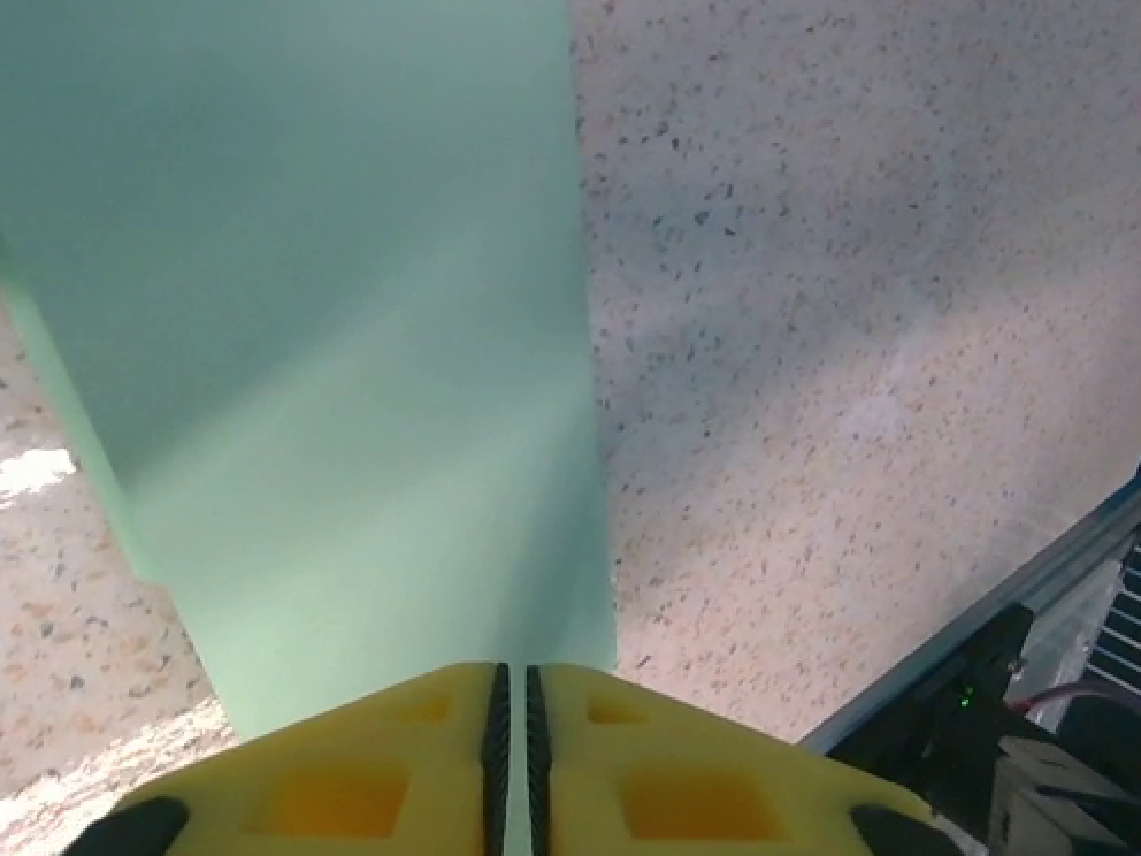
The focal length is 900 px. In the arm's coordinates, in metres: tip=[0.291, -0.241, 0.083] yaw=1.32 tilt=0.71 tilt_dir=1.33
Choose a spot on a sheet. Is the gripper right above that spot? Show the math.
Sheet: pixel (302, 240)
Where the gripper would land: (220, 434)
Error right in the picture ≈ 0.018 m
Error up in the picture ≈ 0.028 m
Picture right, in the arm's axes = (cos(yaw), sin(yaw)) = (cos(1.32), sin(1.32)) = (0.248, 0.969)
Picture up, in the arm's axes = (-sin(yaw), cos(yaw)) = (-0.969, 0.248)
Move = error right · picture right + error up · picture up = 0.018 · (0.248, 0.969) + 0.028 · (-0.969, 0.248) = (-0.023, 0.024) m
Goal = tip + move = (0.291, -0.241) + (-0.023, 0.024) = (0.268, -0.217) m
Distance to move = √((-0.023)² + 0.024²) = 0.033 m
Lined up (within 0.02 m)? 0.033 ≥ 0.02, so no
